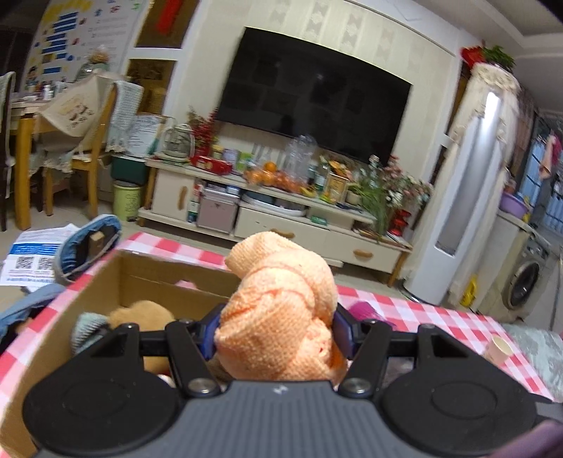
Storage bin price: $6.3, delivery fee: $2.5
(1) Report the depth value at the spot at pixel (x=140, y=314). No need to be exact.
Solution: 0.2 m
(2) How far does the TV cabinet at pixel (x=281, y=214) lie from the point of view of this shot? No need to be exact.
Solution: 1.5 m
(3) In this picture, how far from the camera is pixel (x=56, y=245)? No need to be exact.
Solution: 0.5 m
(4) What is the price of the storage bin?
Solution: The storage bin costs $6.3.
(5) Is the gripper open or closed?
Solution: The gripper is closed around a bunched item.
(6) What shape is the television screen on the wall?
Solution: The television screen is rectangular.
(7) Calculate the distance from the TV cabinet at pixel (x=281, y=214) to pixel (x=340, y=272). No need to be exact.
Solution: 0.5 m
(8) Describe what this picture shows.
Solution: A black gripper holds a bunched, peach-orange, textured soft item beside a cardboard box in a cluttered living room with a cabinet and a wall-mounted TV.
